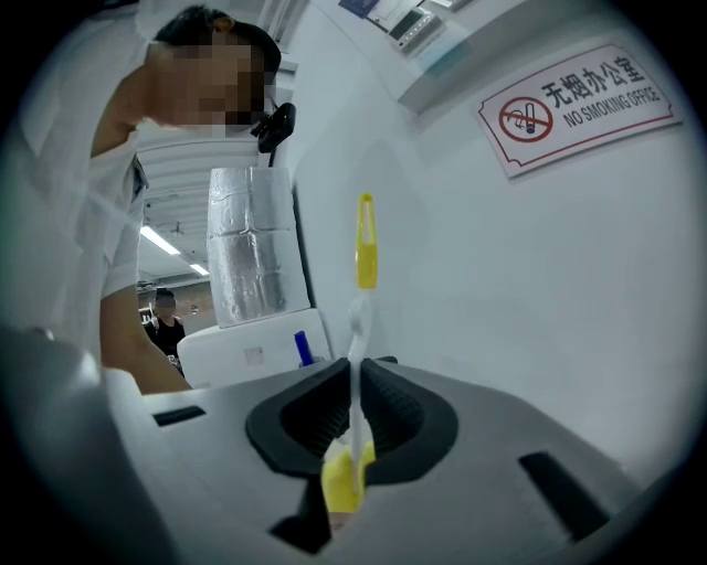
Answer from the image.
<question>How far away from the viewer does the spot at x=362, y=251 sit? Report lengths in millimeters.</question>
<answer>about 125 mm</answer>
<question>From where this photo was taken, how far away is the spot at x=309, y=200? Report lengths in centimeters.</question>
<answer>about 59.1 cm</answer>
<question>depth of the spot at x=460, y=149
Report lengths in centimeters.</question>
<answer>about 16.8 cm</answer>
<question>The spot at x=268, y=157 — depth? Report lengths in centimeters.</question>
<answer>about 130.8 cm</answer>
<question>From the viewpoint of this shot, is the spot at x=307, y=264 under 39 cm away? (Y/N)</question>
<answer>N</answer>
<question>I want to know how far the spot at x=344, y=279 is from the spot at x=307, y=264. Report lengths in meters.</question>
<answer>about 0.285 m</answer>
